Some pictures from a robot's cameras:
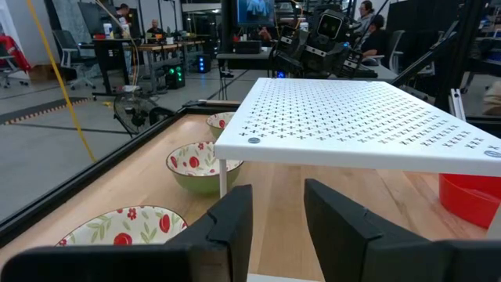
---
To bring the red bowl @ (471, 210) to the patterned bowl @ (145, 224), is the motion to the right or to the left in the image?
Left
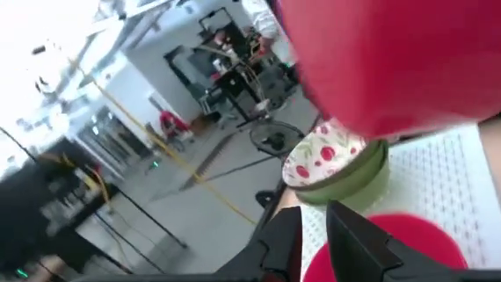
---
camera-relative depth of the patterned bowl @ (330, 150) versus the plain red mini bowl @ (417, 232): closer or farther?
Farther
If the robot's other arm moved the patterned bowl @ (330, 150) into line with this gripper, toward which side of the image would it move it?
Left
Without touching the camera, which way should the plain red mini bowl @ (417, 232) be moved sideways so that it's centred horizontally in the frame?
Left
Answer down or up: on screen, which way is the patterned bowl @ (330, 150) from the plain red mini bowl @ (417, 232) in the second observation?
Up
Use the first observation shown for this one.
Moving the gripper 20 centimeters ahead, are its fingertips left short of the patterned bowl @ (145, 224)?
No
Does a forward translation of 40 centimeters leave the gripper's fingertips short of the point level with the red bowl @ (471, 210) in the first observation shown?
No
